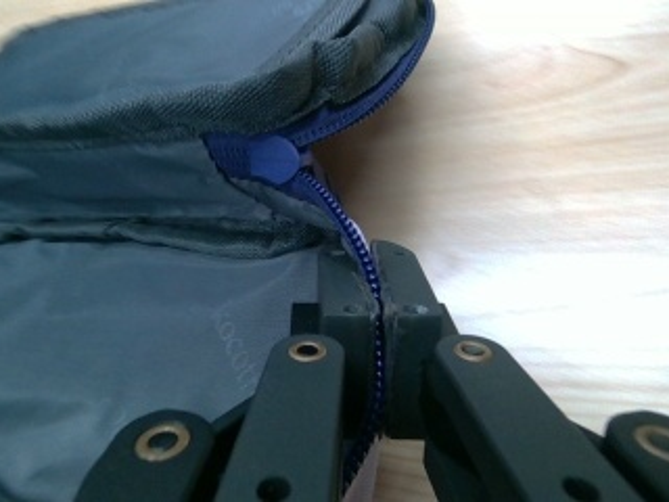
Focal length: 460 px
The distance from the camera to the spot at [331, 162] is 15.9 cm.
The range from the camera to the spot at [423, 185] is 14.5 cm.
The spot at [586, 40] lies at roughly 14.3 cm from the camera.
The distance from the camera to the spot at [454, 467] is 6.9 cm.
